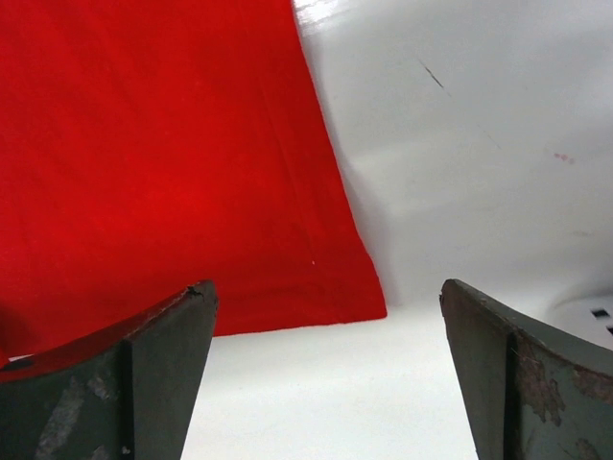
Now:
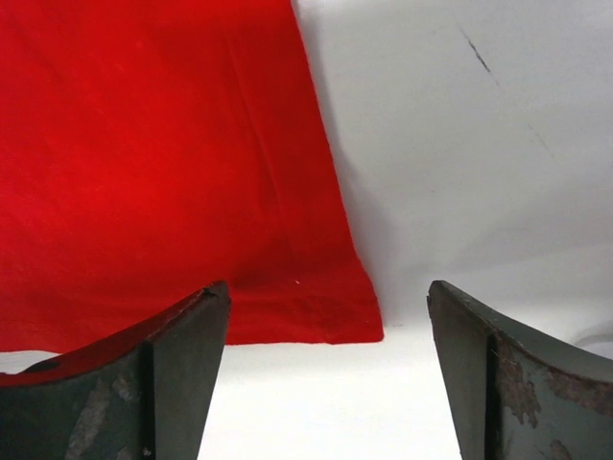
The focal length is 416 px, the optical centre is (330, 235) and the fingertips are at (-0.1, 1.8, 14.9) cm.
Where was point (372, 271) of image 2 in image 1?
[373, 253]
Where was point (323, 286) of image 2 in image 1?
[334, 268]
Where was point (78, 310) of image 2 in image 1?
[132, 306]
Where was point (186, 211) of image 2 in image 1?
[225, 210]
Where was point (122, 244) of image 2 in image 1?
[174, 241]
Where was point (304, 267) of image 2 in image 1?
[319, 253]
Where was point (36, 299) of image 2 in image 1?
[100, 297]
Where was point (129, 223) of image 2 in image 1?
[181, 222]
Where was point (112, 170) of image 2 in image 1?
[171, 178]
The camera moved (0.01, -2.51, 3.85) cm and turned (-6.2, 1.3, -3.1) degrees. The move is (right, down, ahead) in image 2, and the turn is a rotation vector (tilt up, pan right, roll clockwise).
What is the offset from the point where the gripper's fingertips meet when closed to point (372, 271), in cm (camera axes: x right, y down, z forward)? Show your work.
Same point in image 1: (373, 253)
Lens distortion: small
Corrected for the turn = (373, 253) rotated by (6.2, -1.3, 3.1) degrees = (364, 210)
Parallax in y = 210 - 271 = -61 px
Pixels from centre = 210 - 235 = -25 px
Depth = (focal length × move down - pixels from centre × move ahead) / parallax = (416 × (-2.51) - (-25) × 3.85) / (-61) = (-1044.16 - (-96.25)) / (-61) = -947.91 / (-61) = 15.5 cm
Right of the camera = (x - centre x) × depth / focal length = (372 - 330) × 15.5 / 416 = 1.6 cm
Down from the camera = (y - centre y) × depth / focal length = (271 - 235) × 15.5 / 416 = 1.3 cm
Offset = (right, down, depth) - fingertips = (1.6, 1.3, 15.5) - (-0.1, 1.8, 14.9) = (1.7, -0.5, 0.6) cm
Would the fingertips close on that exact spot? maybe
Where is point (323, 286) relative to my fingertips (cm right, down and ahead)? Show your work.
Same point in image 1: (334, 268)
Lens distortion: small
Corrected for the turn = (334, 268) rotated by (6.2, -1.3, 3.1) degrees = (324, 223)
Parallax in y = 223 - 286 = -63 px
Pixels from centre = 223 - 235 = -12 px
Depth = (focal length × move down - pixels from centre × move ahead) / parallax = (416 × (-2.51) - (-12) × 3.85) / (-63) = (-1044.16 - (-46.2)) / (-63) = -997.96 / (-63) = 15.8 cm
Right of the camera = (x - centre x) × depth / focal length = (323 - 330) × 15.8 / 416 = -0.3 cm
Down from the camera = (y - centre y) × depth / focal length = (286 - 235) × 15.8 / 416 = 1.9 cm
Offset = (right, down, depth) - fingertips = (-0.3, 1.9, 15.8) - (-0.1, 1.8, 14.9) = (-0.2, 0.1, 0.9) cm
Would the fingertips close on that exact spot? yes
